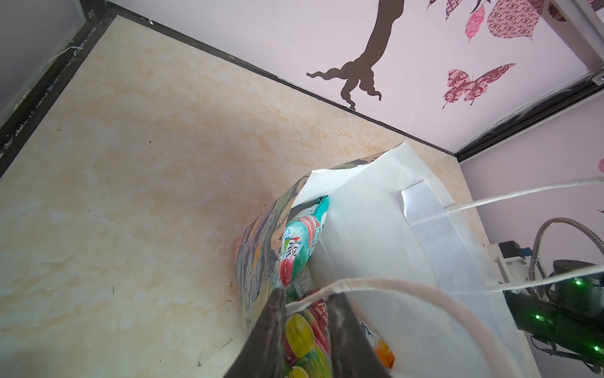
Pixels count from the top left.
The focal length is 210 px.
<question>How far back from the lens is pixel (308, 347) (inches)? Tell me briefly.</question>
<answer>9.2 in, roughly.</answer>
<question>How far back from the lens is pixel (64, 242) (inches)? Tell me briefly.</question>
<answer>10.2 in, roughly.</answer>
<question>How far back from the lens is pixel (214, 203) (inches)? Tell me briefly.</question>
<answer>14.1 in, roughly.</answer>
<question>How far back from the lens is pixel (324, 360) (inches)? Tell me briefly.</question>
<answer>8.6 in, roughly.</answer>
<question>How far back from the lens is pixel (476, 77) (inches)? Tell me briefly.</question>
<answer>24.5 in, roughly.</answer>
<question>How far back from the lens is pixel (546, 338) (inches)? Tell me briefly.</question>
<answer>13.1 in, roughly.</answer>
<question>What is the distance between the camera and pixel (117, 48) (inches)? Tell me briefly.</question>
<answer>I'd estimate 15.3 in.</answer>
